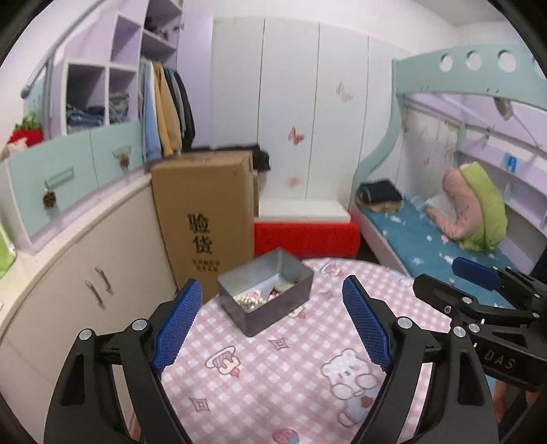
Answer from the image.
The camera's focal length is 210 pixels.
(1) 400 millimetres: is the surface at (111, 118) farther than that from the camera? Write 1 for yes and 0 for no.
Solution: 1
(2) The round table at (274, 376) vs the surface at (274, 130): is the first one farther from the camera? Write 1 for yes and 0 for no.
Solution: 0
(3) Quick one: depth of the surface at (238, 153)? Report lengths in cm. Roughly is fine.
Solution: about 103 centimetres
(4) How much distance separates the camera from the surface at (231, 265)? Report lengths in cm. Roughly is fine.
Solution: about 107 centimetres
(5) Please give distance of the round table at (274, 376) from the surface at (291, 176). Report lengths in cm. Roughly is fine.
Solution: about 147 centimetres
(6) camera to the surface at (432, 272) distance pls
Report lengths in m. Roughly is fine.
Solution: about 0.82 metres
